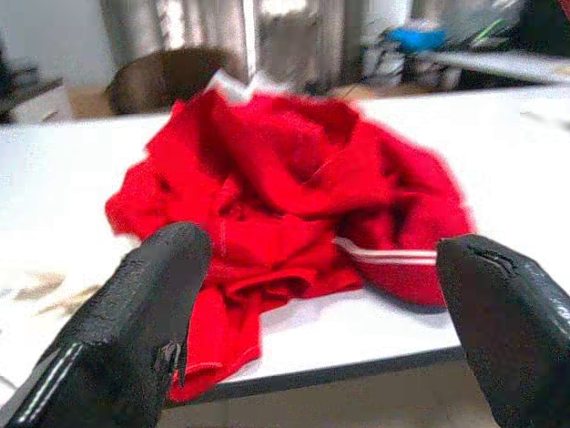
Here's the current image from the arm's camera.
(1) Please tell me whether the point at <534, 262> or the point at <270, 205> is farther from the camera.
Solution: The point at <270, 205> is more distant.
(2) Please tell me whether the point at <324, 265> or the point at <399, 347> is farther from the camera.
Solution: The point at <324, 265> is more distant.
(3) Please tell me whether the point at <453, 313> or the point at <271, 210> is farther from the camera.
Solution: The point at <271, 210> is more distant.
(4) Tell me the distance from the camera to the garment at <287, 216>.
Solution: 25.3 cm from the camera.
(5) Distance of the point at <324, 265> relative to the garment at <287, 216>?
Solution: Around 4.1 cm, point to point.
